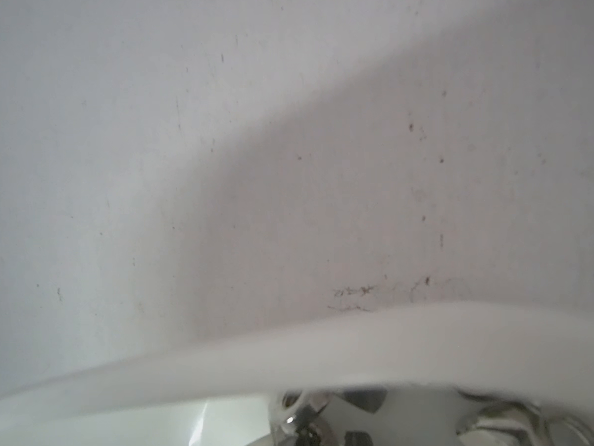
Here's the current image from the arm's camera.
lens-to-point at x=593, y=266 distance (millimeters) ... 75
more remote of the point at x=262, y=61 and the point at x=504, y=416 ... point at x=262, y=61
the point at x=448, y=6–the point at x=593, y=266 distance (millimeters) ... 67
